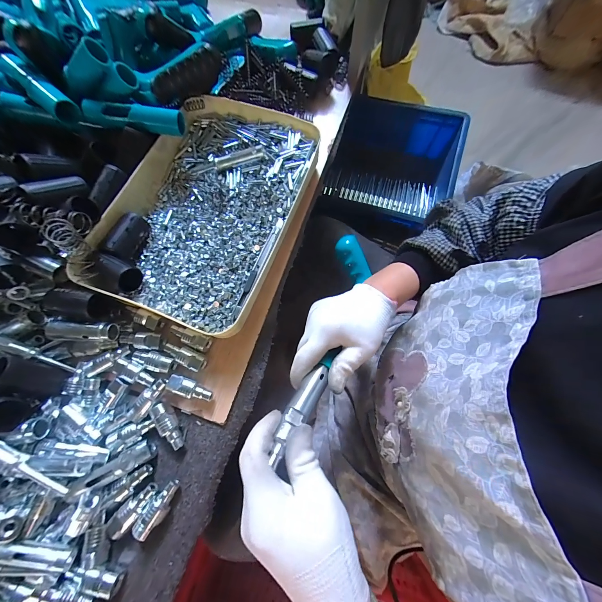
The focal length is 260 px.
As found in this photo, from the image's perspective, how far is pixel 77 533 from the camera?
251 millimetres

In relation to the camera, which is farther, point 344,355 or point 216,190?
point 216,190

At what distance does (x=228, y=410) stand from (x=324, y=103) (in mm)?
508

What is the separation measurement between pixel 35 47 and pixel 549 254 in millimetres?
593

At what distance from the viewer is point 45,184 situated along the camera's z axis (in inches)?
11.74

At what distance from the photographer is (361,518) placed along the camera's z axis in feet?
1.255

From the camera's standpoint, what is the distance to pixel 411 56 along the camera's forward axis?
914mm

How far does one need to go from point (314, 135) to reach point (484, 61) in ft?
4.850

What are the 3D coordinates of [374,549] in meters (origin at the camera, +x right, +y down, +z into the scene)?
(0.107, 0.361, 0.377)

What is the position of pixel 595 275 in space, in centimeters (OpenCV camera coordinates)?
(18.5, -1.6, 16.4)

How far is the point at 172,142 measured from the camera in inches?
14.67

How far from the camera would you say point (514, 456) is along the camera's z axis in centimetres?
14.6

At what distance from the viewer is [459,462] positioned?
172mm

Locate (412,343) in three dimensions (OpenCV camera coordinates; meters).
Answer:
(0.116, 0.044, 0.269)

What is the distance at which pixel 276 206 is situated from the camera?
1.120ft

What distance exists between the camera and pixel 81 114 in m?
0.338

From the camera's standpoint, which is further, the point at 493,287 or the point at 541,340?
the point at 493,287

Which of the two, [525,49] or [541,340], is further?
[525,49]

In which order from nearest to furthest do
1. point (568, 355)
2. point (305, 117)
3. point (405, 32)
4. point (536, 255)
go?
1. point (568, 355)
2. point (536, 255)
3. point (305, 117)
4. point (405, 32)

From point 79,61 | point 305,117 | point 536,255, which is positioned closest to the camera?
point 536,255

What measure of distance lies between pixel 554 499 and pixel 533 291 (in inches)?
5.10

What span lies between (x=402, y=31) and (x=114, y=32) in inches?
23.70

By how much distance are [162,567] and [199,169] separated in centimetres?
48.7
